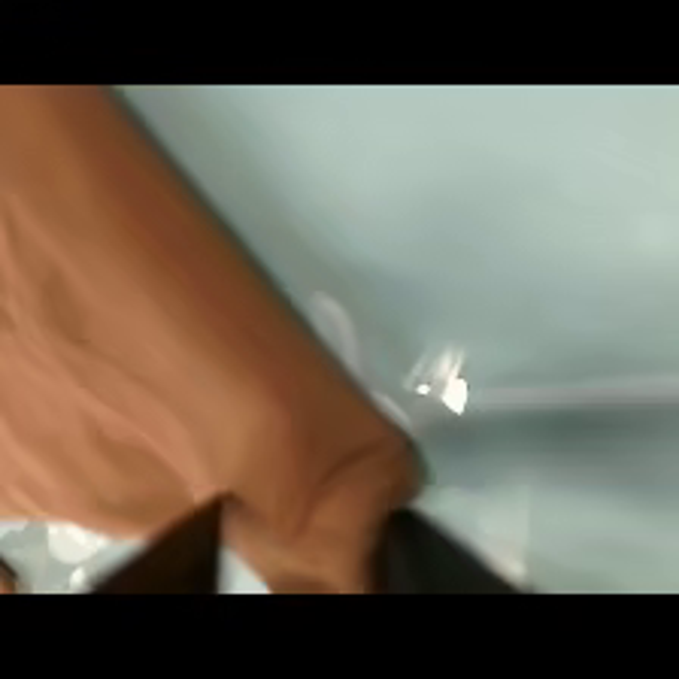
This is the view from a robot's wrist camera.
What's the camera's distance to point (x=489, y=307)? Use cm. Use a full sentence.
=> The depth of point (x=489, y=307) is 13.7 centimeters.
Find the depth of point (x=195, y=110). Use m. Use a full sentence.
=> The distance from the camera to point (x=195, y=110) is 0.147 meters.
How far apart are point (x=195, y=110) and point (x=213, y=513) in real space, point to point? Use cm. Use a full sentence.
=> The straight-line distance between point (x=195, y=110) and point (x=213, y=513) is 9.5 centimeters.
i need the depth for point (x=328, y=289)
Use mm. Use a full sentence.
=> From the lens, point (x=328, y=289) is about 157 millimeters away.
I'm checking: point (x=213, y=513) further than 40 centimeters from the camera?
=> no
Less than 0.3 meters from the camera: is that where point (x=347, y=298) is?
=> yes
